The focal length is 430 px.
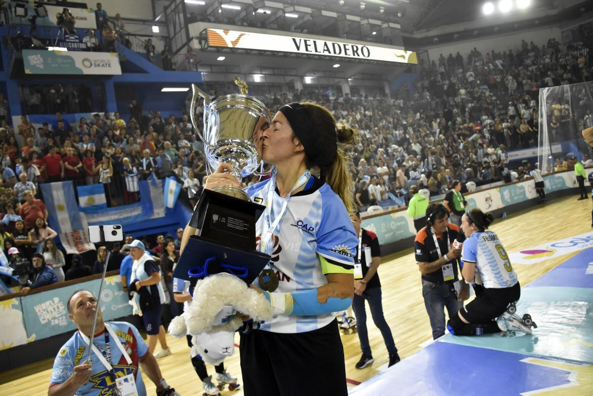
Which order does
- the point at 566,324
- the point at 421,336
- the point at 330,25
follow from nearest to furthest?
the point at 566,324
the point at 421,336
the point at 330,25

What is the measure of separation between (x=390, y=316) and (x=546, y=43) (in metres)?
27.3

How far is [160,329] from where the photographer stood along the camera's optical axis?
236 inches

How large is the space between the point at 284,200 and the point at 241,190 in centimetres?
18

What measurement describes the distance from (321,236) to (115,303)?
6628 mm

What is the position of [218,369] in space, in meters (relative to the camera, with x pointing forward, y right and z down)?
(4.57, -0.82, 1.80)

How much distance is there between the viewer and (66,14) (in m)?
13.4

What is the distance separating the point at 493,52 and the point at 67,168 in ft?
86.1

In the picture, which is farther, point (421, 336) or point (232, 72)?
point (232, 72)

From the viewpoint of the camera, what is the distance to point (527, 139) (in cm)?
2188

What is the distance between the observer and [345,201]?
1.62m

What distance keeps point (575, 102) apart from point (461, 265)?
13462 millimetres

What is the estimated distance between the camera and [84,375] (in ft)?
8.58

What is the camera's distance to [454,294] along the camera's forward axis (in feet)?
14.9

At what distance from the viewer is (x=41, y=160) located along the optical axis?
10.3 metres

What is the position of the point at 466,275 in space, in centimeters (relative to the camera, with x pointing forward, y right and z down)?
(436, 170, 77)

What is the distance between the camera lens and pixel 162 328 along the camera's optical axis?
6242 millimetres

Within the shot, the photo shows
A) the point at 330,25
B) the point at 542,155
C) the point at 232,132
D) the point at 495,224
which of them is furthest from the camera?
the point at 330,25

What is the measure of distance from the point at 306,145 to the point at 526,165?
69.1ft

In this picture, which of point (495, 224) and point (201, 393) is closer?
point (201, 393)

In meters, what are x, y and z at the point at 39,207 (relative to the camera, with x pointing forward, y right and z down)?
(8.88, -5.25, 0.19)

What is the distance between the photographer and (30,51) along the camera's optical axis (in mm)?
12609
